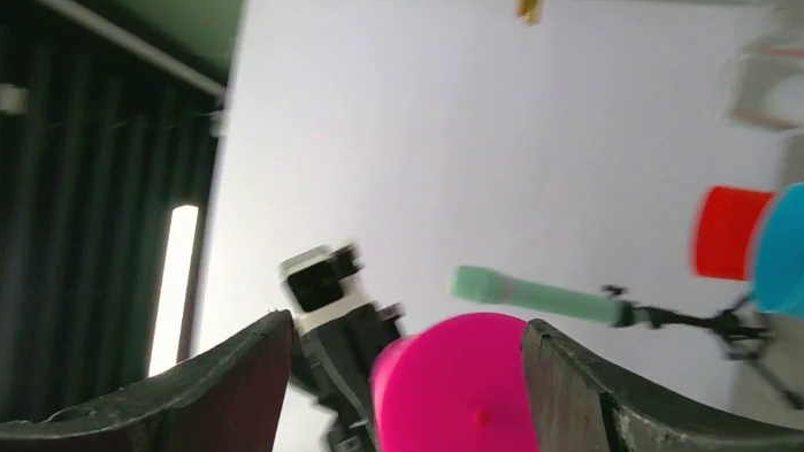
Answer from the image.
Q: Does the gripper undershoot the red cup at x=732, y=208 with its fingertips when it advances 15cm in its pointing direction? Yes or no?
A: Yes
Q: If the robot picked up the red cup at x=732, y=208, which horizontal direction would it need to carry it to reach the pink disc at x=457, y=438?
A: Left
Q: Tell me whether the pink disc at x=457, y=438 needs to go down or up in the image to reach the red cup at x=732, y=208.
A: Up
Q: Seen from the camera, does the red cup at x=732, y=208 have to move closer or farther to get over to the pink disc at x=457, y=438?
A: Closer
